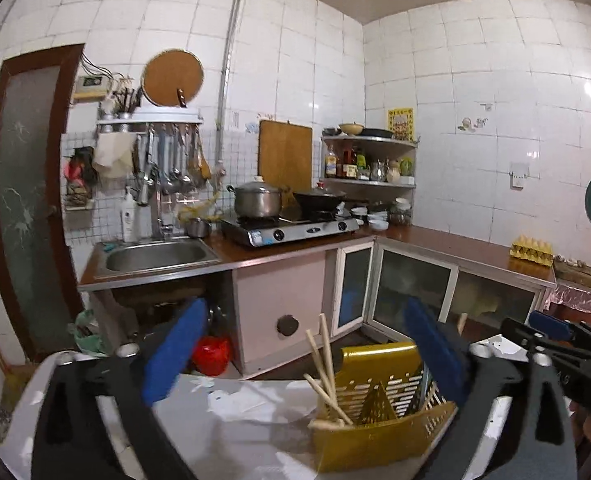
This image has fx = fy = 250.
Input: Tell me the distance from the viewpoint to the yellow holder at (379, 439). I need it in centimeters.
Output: ~19.6 centimeters
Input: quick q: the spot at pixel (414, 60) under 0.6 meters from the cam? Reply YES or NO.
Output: NO
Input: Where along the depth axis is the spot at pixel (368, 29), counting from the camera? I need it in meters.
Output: ~1.762 meters
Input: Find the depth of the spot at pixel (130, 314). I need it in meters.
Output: ~1.223 meters
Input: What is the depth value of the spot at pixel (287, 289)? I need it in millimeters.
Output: ~1238 millimeters
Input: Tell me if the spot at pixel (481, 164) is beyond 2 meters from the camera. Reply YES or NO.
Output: NO
